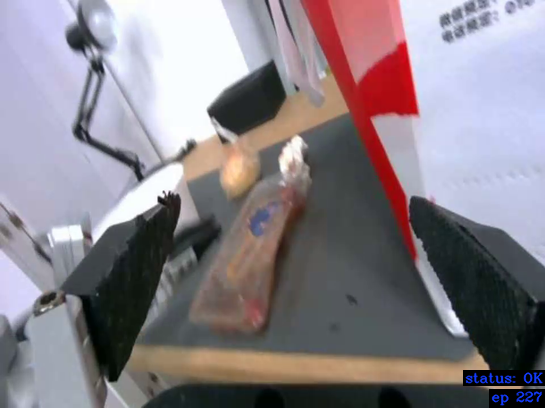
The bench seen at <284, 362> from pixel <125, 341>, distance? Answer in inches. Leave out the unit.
9
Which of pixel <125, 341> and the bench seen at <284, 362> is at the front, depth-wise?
pixel <125, 341>
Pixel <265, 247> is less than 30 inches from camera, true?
Yep.
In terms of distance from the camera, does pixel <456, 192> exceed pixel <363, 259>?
Nope.
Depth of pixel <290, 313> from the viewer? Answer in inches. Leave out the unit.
12
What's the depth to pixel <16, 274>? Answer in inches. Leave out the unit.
36
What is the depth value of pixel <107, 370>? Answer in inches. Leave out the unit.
3
